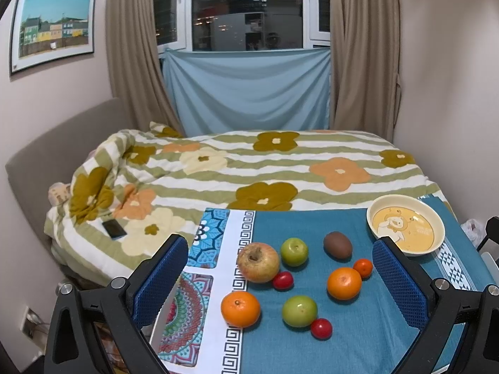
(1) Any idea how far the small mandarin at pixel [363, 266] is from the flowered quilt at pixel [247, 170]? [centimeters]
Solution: 81
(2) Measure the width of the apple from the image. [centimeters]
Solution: 7
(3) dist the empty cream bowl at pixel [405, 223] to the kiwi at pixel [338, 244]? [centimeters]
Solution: 20
